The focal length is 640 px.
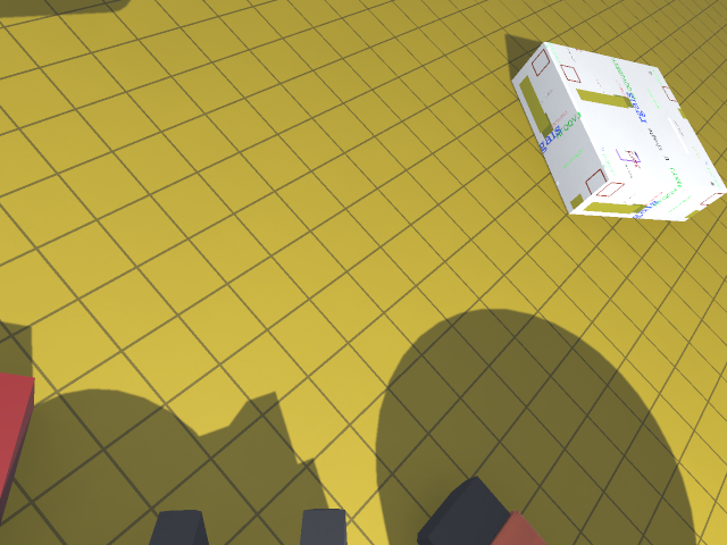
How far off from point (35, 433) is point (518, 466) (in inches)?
4.93

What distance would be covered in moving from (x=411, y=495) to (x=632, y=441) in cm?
8.5

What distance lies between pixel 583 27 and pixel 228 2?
198 mm

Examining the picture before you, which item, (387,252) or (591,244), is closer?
(387,252)

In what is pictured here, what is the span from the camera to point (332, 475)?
0.523 feet

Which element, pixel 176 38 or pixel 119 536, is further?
pixel 176 38

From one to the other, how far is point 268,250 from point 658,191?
0.16 metres

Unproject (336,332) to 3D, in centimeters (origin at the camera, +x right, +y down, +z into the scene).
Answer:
(-0.8, 1.7, 18.1)

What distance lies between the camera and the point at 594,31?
0.34m

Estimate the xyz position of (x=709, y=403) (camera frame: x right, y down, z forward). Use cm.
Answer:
(12.5, 4.7, 23.1)

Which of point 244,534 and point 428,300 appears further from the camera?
point 428,300

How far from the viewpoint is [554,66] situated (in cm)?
25.8

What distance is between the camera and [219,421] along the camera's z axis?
154mm

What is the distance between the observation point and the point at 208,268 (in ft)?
0.57

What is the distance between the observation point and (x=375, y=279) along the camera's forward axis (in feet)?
0.64

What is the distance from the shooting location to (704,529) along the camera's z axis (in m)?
0.20

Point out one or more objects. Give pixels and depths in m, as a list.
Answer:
- box (615, 136): 0.249 m

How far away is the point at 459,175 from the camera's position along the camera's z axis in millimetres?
236
